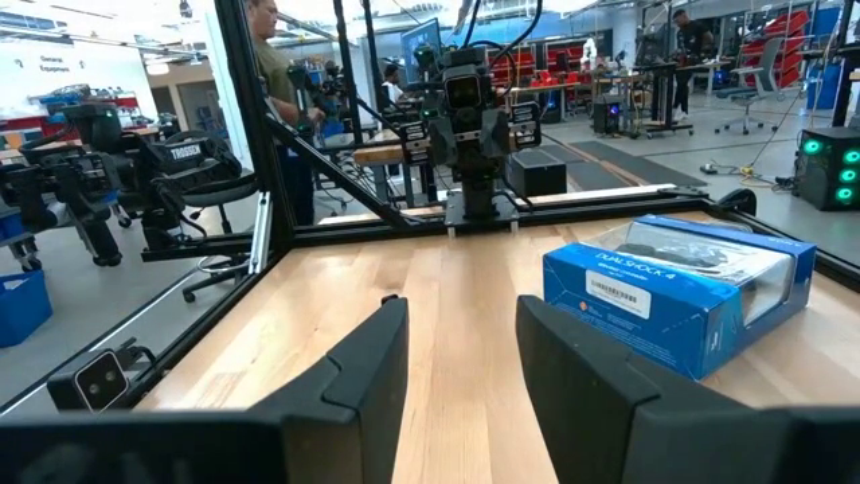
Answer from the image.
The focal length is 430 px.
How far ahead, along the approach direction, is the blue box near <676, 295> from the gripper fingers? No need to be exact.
~22 cm
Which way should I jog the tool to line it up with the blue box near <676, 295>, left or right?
Right
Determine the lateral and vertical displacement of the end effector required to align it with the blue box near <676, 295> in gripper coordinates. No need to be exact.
Right 19 cm, then down 11 cm
